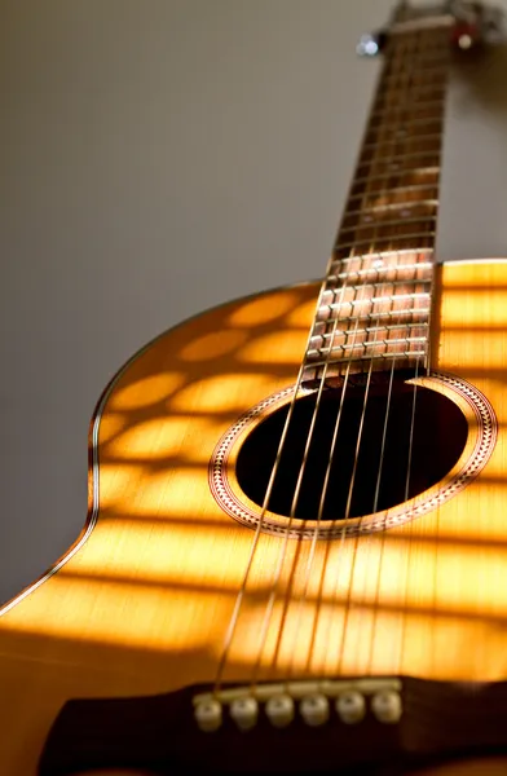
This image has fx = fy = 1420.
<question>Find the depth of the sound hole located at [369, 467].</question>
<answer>Estimated at 65.5 centimeters.</answer>
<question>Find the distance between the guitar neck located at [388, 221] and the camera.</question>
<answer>The camera is 73.4 centimeters from the guitar neck located at [388, 221].</answer>
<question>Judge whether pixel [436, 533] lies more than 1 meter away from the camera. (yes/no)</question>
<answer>No</answer>
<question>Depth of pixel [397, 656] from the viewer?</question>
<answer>50.7 centimeters from the camera.</answer>
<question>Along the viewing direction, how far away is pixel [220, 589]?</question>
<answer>Maybe 54.7 centimeters.</answer>
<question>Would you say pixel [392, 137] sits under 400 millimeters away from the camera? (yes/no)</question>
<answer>No</answer>
